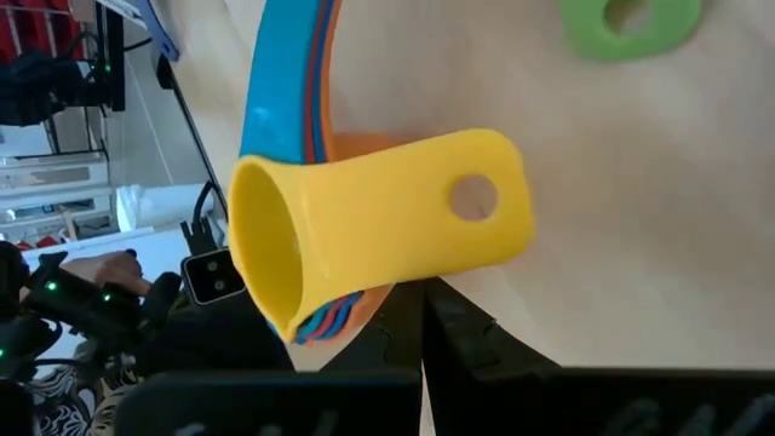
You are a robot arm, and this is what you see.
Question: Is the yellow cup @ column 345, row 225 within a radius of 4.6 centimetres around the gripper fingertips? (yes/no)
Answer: yes

